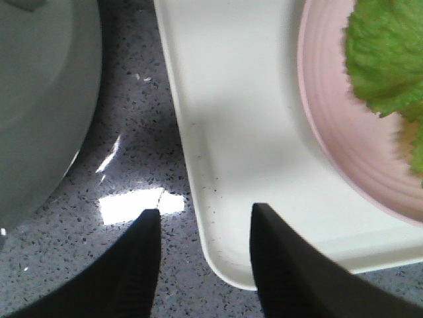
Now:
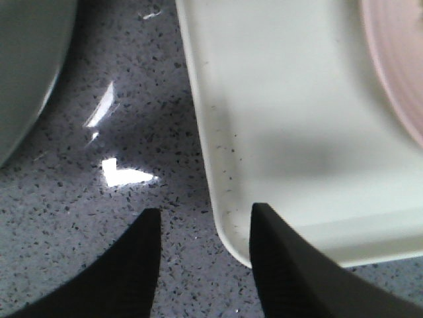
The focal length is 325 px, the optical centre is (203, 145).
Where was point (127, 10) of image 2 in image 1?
[133, 87]
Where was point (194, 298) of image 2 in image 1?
[187, 313]
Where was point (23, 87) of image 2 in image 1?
[57, 147]
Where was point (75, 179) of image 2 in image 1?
[91, 215]
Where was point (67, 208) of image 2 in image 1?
[84, 239]
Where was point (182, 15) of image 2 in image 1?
[174, 91]
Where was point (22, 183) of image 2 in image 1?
[49, 219]
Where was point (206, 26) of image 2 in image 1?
[192, 97]
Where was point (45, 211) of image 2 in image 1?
[66, 241]
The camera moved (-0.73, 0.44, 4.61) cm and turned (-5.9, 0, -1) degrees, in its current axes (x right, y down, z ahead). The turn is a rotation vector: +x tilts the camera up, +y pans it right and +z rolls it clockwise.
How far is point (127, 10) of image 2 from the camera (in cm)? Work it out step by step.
In image 1: (133, 87)
Lens distortion: small
With the camera's turn undone = (133, 87) rotated by (5.9, 0, 1) degrees = (133, 50)
Shift in y = 50 − 10 = 40 px
Pixels from centre = 50 − 145 = -95 px
Depth = (focal length × move down − pixels from centre × move ahead) ÷ shift = (325 × 0.44 − (-95) × 4.61) ÷ 40 = (143 − (-437.95)) ÷ 40 = 580.95 ÷ 40 = 14.5 cm
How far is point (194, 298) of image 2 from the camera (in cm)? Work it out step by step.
In image 1: (187, 313)
Lens distortion: small
With the camera's turn undone = (187, 313) rotated by (5.9, 0, 1) degrees = (185, 272)
Shift in y = 272 − 298 = -26 px
Pixels from centre = 272 − 145 = 127 px
Depth = (focal length × move down − pixels from centre × move ahead) ÷ shift = (325 × 0.44 − 127 × 4.61) ÷ (-26) = (143 − 585.47) ÷ (-26) = -442.47 ÷ (-26) = 17.0 cm
